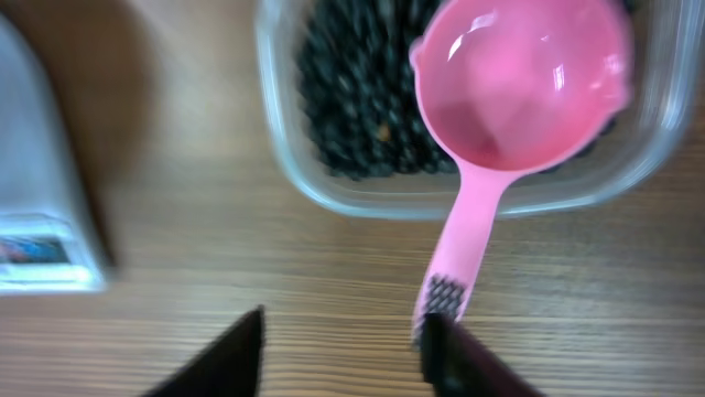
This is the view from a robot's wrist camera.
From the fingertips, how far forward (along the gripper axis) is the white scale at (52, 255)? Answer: 139mm from the fingertips.
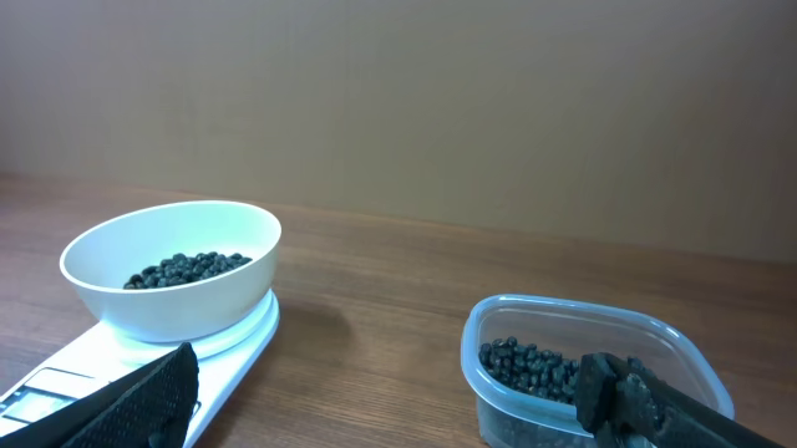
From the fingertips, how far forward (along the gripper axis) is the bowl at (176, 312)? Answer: 162mm from the fingertips.
